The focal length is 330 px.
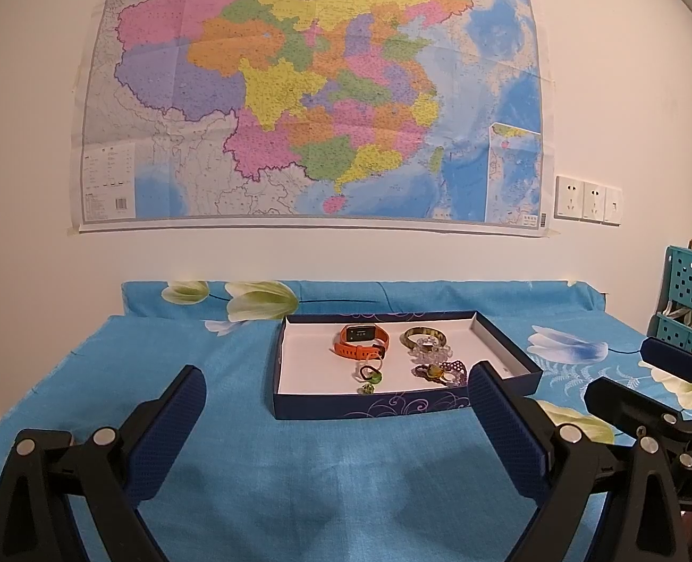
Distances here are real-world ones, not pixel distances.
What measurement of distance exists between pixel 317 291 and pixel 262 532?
403 mm

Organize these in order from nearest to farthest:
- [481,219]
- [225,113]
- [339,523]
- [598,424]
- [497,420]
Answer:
[497,420]
[339,523]
[598,424]
[225,113]
[481,219]

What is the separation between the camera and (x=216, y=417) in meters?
0.28

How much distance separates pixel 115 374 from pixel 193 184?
1.072 ft

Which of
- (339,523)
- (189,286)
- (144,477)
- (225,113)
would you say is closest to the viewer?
(144,477)

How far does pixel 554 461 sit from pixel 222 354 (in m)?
0.39

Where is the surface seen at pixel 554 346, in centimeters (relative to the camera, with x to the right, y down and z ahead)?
(32.1, 10.2, 42.3)

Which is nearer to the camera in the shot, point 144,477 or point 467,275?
point 144,477

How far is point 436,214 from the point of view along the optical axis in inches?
21.41

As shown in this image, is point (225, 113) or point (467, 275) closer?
point (225, 113)

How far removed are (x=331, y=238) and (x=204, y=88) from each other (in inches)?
13.43

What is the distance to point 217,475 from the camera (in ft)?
0.69

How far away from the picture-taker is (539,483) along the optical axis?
5.8 cm

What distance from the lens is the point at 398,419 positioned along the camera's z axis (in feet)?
0.98

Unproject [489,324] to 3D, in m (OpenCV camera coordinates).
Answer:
(0.210, 0.065, 0.443)

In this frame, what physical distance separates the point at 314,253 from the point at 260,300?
12.0 centimetres

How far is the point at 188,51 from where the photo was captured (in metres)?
0.41

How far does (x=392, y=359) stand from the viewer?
405 millimetres

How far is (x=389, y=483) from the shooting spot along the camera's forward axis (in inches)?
8.71

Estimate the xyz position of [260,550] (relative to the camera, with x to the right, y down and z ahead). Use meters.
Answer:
(-0.054, 0.177, 0.154)

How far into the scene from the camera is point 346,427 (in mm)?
286

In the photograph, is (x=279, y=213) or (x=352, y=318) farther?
(x=279, y=213)

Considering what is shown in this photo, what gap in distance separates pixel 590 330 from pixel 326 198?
0.53 metres
